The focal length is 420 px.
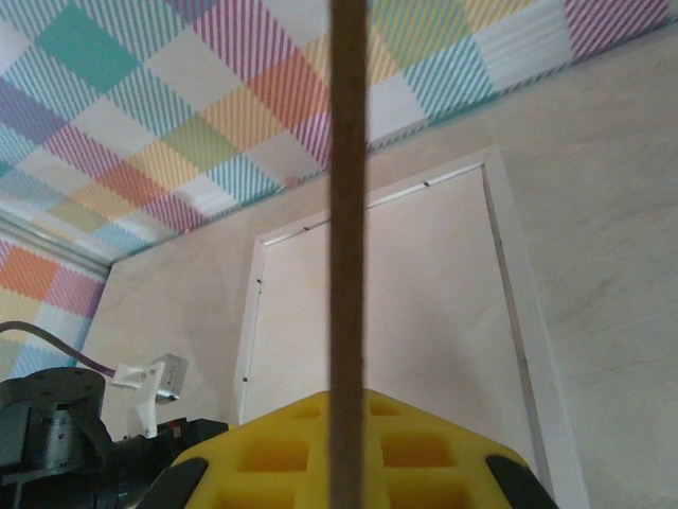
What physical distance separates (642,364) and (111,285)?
2.884 ft

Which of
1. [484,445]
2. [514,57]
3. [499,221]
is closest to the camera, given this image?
[484,445]

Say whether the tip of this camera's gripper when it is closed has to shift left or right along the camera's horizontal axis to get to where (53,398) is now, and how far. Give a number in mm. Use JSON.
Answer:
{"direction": "left", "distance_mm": 204}

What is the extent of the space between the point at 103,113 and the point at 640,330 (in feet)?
2.17

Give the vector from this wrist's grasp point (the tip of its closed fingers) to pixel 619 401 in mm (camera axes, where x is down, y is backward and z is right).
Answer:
(71, -207, 206)

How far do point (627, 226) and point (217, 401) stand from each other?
48.4 centimetres

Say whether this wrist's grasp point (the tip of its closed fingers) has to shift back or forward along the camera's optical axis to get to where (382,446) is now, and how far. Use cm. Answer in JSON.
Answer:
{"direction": "back", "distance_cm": 2.3}

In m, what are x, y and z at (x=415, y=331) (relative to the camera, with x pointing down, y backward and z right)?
(0.076, -0.418, 0.082)

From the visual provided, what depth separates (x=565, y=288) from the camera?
0.36 meters

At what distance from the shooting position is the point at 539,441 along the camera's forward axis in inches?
12.42

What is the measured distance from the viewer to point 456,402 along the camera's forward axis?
0.36 m

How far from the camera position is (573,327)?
339 millimetres

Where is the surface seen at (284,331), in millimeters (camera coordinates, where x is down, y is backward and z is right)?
(94, -519, -62)

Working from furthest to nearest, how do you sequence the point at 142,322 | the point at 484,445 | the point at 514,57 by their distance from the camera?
the point at 142,322
the point at 514,57
the point at 484,445

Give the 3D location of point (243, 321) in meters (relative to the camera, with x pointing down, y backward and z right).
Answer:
(0.090, -0.567, -0.124)

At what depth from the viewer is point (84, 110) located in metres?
0.57

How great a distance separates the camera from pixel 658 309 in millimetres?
312

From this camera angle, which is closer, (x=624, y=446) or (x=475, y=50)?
(x=624, y=446)

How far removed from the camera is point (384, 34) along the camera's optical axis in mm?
455

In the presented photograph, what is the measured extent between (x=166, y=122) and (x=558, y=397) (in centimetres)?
56.8

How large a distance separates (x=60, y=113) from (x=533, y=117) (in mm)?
618

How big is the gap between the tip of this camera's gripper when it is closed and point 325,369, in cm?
37.5

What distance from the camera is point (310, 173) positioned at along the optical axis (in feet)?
2.13

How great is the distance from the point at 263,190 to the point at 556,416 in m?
0.53

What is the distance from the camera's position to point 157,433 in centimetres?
38.3

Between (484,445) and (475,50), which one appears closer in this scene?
(484,445)

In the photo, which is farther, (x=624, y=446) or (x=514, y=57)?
(x=514, y=57)
